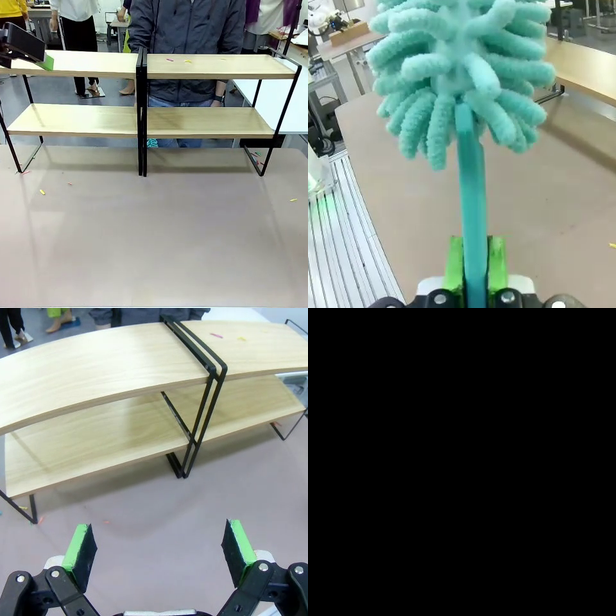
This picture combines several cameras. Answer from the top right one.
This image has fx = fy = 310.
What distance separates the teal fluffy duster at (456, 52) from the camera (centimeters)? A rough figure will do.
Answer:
10
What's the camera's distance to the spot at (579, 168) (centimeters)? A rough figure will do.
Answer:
57
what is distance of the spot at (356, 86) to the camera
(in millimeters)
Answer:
3269
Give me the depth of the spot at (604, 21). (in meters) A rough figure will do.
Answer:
4.61
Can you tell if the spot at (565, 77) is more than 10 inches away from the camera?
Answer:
yes
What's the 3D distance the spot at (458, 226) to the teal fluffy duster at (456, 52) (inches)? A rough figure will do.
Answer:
18
